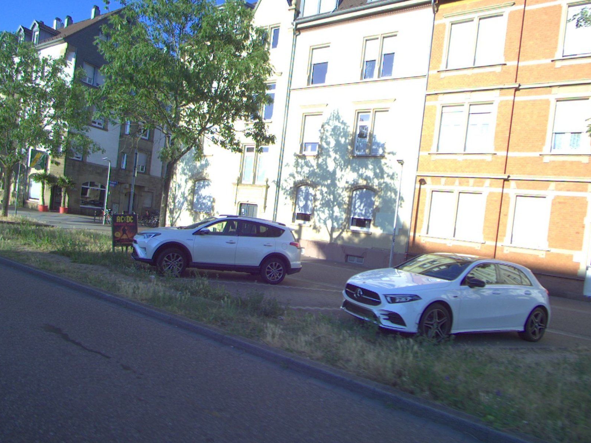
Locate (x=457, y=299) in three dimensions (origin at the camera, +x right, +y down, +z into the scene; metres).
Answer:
(2.58, 1.20, 5.78)

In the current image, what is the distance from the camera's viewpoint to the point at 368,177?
1760cm

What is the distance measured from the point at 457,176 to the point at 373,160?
3.93 metres

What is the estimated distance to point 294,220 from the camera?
19.9 metres

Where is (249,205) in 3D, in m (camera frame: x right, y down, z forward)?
(-2.69, -0.90, 21.19)

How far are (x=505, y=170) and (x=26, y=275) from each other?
15782mm

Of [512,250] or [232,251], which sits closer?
[232,251]

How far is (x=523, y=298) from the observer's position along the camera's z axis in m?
6.59

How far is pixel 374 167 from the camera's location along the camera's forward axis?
57.4ft

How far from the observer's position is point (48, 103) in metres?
21.0

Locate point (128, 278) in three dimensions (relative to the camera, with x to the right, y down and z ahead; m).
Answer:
(-3.50, 1.16, 7.66)

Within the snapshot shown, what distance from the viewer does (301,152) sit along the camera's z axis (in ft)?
65.1

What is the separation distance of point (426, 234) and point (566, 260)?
199 inches

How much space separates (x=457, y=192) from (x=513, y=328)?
9823 millimetres

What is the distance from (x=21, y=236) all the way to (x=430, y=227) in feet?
50.7

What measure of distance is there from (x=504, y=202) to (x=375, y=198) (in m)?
5.39

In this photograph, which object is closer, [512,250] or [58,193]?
[512,250]

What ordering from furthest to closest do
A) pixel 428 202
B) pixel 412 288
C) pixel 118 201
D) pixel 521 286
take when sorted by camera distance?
pixel 118 201 → pixel 428 202 → pixel 521 286 → pixel 412 288

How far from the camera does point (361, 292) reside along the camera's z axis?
6002 mm

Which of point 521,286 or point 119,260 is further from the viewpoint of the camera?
point 119,260

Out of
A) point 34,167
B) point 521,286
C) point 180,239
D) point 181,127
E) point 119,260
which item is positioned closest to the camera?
point 521,286

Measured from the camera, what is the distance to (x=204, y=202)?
927 inches

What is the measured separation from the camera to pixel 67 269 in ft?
25.5
